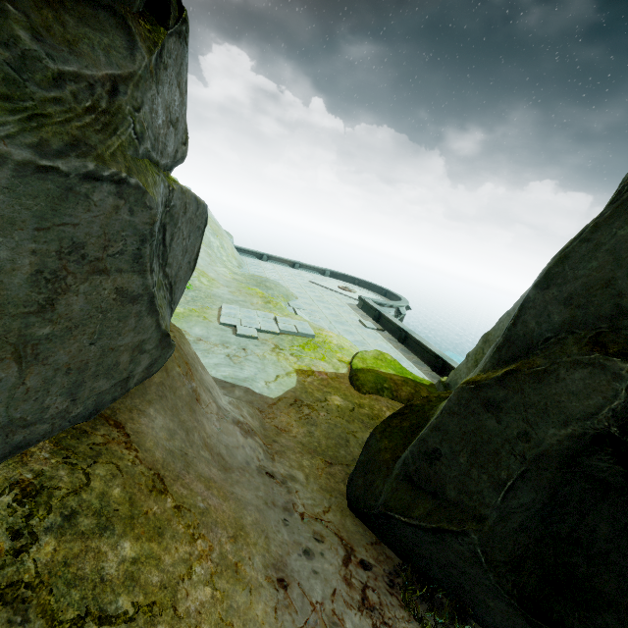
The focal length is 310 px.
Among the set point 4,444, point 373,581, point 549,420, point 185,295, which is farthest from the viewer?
point 185,295

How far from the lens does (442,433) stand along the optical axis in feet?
14.6

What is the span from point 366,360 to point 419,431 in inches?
253

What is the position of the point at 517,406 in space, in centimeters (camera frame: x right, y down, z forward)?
(249, 113, 384)

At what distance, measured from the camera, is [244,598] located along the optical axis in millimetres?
3082

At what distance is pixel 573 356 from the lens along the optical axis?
352cm

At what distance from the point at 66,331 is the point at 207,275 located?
16.2 metres

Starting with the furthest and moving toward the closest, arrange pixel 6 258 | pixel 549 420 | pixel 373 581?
pixel 373 581 → pixel 549 420 → pixel 6 258

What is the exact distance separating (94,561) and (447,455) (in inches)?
157

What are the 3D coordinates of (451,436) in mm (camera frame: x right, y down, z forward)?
(1899, 1682, 4324)

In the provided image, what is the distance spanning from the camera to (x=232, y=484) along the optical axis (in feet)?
14.1

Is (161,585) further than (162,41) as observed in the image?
Yes

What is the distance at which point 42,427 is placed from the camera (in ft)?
7.76

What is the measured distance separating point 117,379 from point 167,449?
1260 millimetres

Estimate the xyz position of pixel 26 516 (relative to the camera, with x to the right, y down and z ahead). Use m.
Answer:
(-1.95, 1.37, 2.12)

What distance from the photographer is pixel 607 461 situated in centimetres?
356

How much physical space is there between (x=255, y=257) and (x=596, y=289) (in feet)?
107

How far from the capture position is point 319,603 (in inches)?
141

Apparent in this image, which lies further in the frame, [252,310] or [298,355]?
[252,310]

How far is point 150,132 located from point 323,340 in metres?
11.7

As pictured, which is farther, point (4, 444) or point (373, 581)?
point (373, 581)

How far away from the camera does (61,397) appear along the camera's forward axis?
2396 mm

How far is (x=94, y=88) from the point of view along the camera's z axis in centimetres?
185
